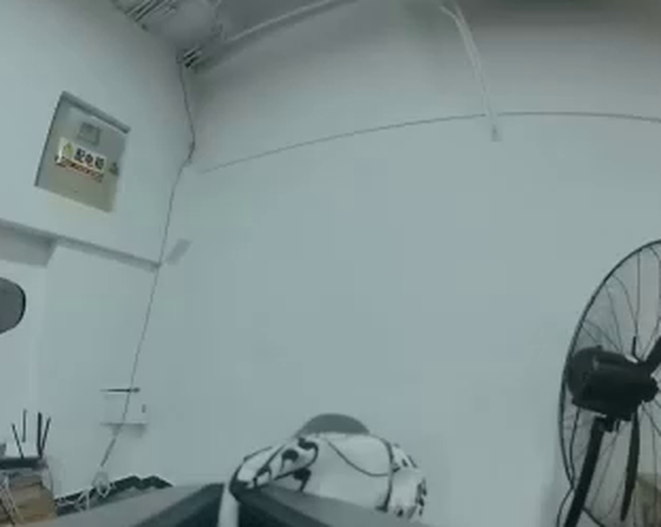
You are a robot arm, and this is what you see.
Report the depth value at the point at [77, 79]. 134.5 centimeters
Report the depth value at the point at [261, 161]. 190.9 centimeters
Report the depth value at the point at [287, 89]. 199.6 centimeters
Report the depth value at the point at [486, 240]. 139.4 centimeters
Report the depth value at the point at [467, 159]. 151.2 centimeters
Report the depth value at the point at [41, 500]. 77.6 centimeters
